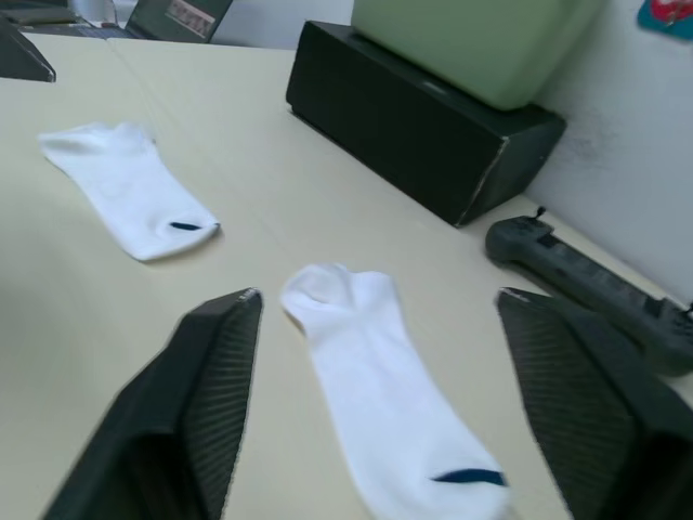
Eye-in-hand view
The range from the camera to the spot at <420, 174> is 52.7 cm.
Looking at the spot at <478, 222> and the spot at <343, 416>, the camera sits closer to the spot at <343, 416>.
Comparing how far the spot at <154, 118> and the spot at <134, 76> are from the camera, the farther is the spot at <134, 76>.
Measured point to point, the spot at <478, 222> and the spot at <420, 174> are 9.8 cm apart.
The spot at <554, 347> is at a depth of 7.8 cm.
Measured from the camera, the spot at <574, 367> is 7.1 cm away.
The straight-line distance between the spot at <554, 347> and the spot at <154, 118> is 53.7 cm.
